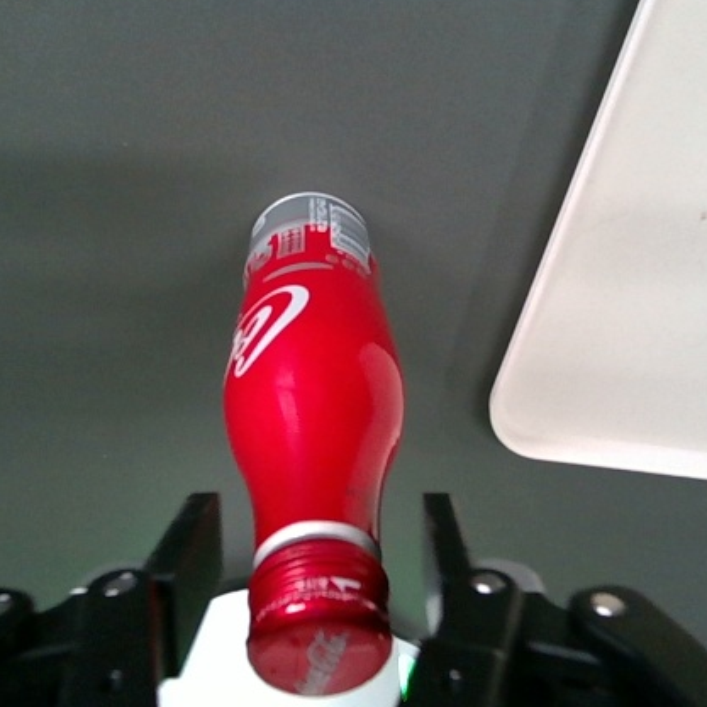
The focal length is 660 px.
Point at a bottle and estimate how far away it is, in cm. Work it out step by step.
Position in the image: (314, 377)
Endpoints: (231, 444), (397, 444)
Size in the image = 397 - 231 = 166 px
Actual size ≈ 4.2 cm
Depth = focal length * actual size / size in the image = 660 * 4.2 / 166 = 16.7 cm
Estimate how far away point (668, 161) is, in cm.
27.5
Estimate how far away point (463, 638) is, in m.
0.089
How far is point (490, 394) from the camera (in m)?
0.323
